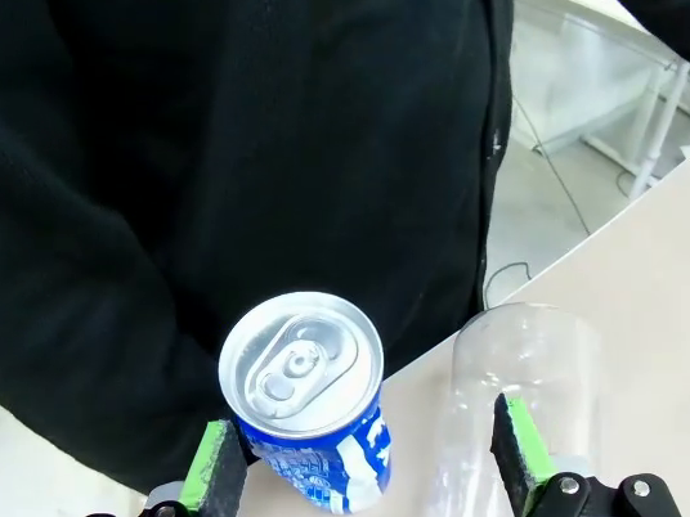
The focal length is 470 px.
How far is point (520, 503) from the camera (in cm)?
10.6
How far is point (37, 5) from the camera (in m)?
0.11
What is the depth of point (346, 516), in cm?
22.9
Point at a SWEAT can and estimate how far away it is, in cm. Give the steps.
Location: (300, 360)
Opposite edges: (233, 410), (378, 398)
Apparent span = √((378 − 233)² + (410 − 398)²) = 145 px
Physical span ≈ 4.4 cm
Depth = focal length × physical span / apparent span = 470 × 4.4 / 145 = 14.3 cm
